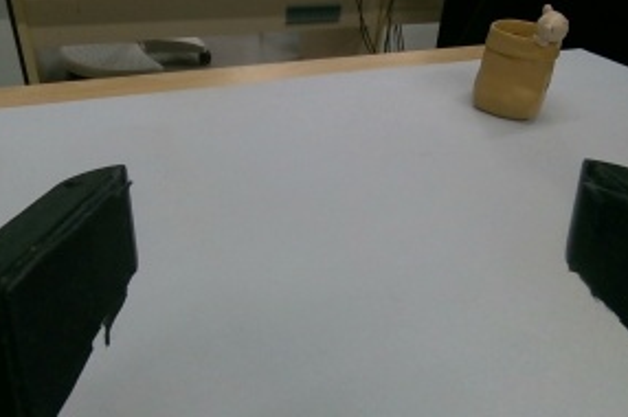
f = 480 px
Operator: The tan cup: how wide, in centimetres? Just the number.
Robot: 6.1
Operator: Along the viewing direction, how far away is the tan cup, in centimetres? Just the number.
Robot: 43.8
